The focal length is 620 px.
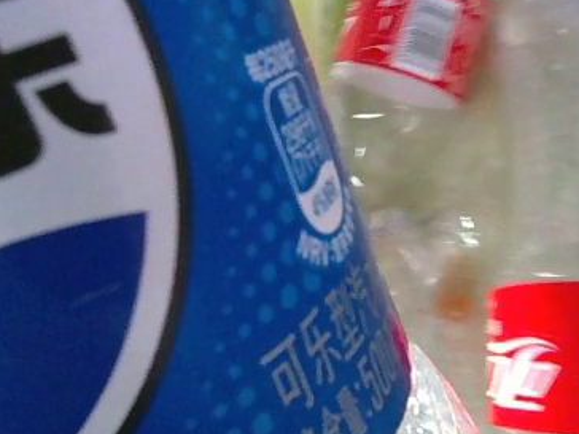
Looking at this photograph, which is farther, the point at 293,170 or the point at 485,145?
the point at 485,145

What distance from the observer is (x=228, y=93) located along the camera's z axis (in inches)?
2.26

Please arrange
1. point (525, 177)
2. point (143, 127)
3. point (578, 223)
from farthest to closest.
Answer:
1. point (525, 177)
2. point (578, 223)
3. point (143, 127)

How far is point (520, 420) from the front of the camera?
18.5 centimetres

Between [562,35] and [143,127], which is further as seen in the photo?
[562,35]

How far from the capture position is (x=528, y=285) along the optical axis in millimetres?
192

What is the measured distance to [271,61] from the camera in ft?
0.205

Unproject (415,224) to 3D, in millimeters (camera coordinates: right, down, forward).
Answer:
(62, 4, 302)

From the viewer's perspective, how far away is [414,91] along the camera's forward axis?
10.80 inches

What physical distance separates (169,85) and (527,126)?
0.247 meters

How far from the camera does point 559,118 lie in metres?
0.261

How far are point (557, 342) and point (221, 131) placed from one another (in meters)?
0.157

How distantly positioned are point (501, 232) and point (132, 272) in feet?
0.791

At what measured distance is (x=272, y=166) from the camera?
0.198 feet

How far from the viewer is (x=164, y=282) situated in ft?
0.174

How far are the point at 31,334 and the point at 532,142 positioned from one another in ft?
0.839

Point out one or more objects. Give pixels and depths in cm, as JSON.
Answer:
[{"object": "blue-labelled bottle", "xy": [81, 220], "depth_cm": 5.0}]

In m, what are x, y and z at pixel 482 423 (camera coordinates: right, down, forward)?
(0.081, 0.087, 0.254)
